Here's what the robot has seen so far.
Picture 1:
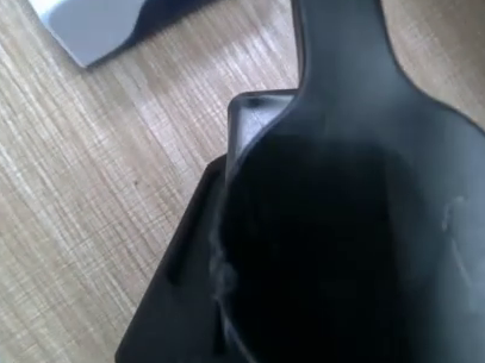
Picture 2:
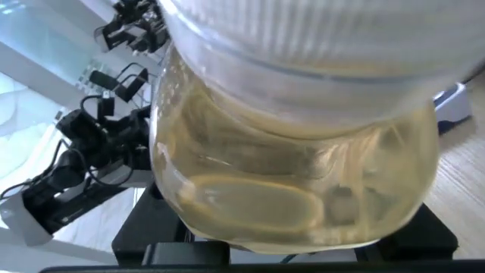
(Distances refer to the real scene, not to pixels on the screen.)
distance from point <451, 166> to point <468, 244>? 4.1 in.
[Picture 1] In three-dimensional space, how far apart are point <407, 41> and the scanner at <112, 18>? 5.5 in.
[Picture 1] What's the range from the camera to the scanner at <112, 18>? 6.8 in.
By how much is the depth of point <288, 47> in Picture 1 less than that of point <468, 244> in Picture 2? 4.3 in.
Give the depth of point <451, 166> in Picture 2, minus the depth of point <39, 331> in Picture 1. 6.8 in.
